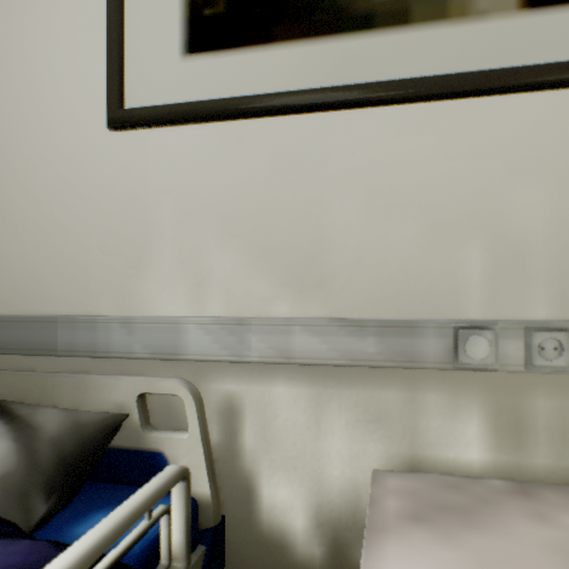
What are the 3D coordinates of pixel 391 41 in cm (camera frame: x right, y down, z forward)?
(23, -52, 83)

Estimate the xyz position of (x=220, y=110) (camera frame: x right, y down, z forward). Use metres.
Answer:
(-0.14, -0.39, 0.91)

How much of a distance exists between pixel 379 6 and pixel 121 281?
0.86 meters

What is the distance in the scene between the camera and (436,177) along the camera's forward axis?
801 millimetres

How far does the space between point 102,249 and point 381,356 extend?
0.74 meters

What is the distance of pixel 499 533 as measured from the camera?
1.78 ft

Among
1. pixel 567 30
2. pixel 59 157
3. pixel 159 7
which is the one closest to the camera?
pixel 567 30

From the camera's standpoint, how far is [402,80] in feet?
2.62

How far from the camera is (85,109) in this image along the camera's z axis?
105cm

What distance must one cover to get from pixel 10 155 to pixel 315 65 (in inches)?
33.2

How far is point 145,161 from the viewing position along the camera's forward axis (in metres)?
1.00

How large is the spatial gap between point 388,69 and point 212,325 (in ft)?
2.20

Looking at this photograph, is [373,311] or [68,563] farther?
[373,311]

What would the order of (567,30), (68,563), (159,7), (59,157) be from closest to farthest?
1. (68,563)
2. (567,30)
3. (159,7)
4. (59,157)

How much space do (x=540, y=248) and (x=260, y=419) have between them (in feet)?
2.30

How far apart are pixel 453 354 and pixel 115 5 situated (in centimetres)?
113

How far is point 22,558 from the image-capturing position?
51 cm

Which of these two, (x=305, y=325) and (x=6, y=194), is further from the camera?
(x=6, y=194)

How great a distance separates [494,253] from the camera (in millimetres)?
762

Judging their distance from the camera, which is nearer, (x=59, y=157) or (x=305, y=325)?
(x=305, y=325)

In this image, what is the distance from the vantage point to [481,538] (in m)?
0.53

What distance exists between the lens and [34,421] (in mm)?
805

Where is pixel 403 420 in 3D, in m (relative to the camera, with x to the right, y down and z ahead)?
(0.26, 0.29, 0.80)
